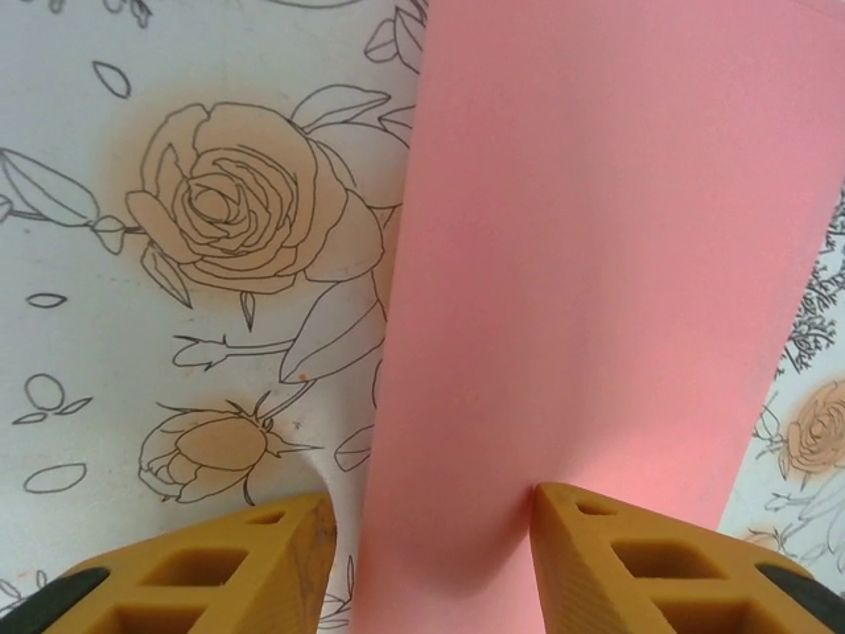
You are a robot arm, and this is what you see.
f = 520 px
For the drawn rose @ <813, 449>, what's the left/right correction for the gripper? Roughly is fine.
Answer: 10 centimetres to the right
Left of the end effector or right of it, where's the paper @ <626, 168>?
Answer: right
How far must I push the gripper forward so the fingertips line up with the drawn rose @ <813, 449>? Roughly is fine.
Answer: 4 centimetres
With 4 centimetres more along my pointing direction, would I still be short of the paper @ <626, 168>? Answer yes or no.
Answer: no
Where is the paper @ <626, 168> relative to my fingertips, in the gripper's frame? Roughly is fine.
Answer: 3 centimetres to the right; 6 centimetres up; 2 centimetres forward
